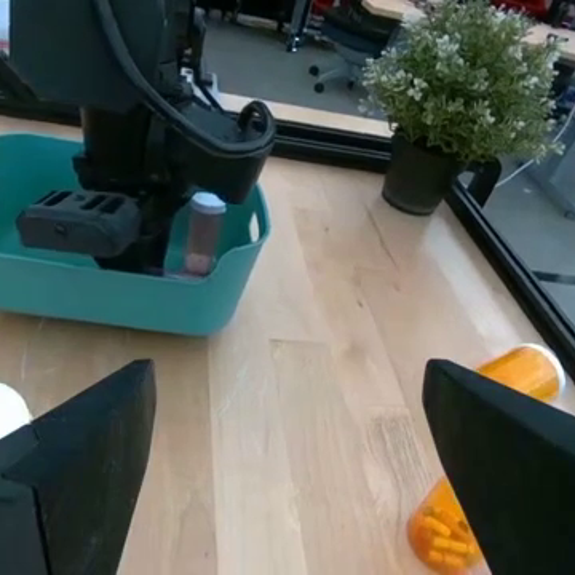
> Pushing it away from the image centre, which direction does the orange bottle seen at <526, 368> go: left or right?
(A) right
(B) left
A
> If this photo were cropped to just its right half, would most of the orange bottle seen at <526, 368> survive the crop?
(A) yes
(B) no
A
